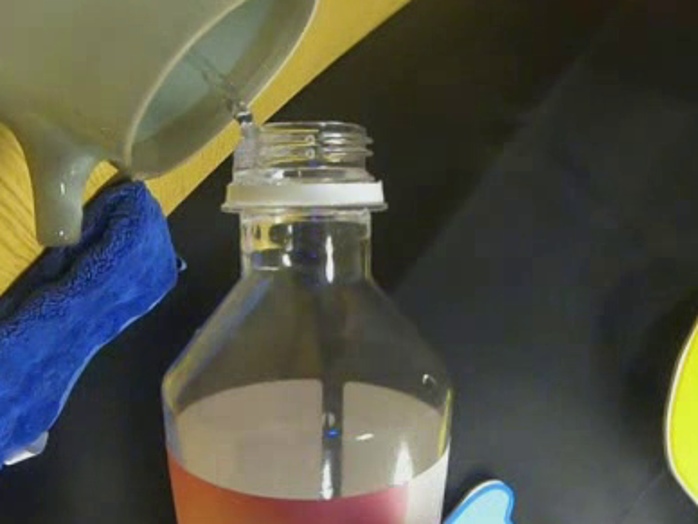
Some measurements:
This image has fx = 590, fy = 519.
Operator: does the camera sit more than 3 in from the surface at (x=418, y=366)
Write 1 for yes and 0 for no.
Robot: 1
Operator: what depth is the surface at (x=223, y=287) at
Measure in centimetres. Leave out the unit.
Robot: 43.2
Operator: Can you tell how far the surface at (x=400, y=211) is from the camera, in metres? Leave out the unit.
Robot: 0.475
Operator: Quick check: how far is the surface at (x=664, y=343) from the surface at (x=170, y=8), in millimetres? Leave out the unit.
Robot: 571
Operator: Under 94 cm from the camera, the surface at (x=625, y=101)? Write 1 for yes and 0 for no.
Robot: 1
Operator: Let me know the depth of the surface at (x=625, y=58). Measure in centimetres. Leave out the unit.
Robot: 51.8
